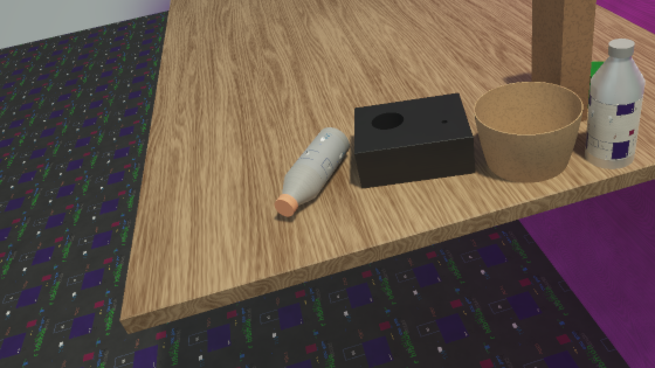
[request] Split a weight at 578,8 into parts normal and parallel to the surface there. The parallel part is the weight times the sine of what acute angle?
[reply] 90 degrees.
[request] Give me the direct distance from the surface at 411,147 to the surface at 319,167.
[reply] 14 centimeters.
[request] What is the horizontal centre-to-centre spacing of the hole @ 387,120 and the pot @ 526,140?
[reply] 20 centimeters.
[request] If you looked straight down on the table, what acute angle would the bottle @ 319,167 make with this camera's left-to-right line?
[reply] 65 degrees.
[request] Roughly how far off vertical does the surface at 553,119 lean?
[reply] 11 degrees.
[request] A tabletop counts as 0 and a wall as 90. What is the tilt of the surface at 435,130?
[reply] 0 degrees.
